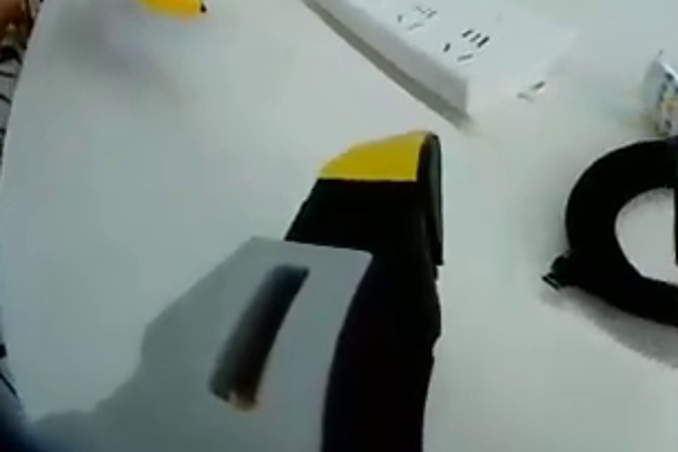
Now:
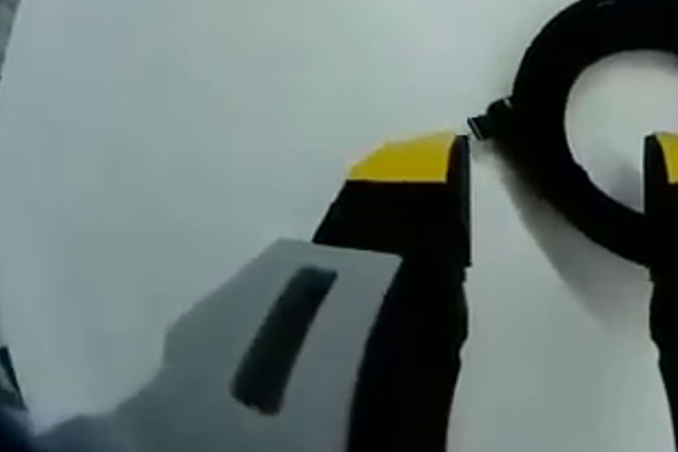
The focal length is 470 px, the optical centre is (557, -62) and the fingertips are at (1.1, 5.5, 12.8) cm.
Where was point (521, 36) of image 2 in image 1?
[554, 203]
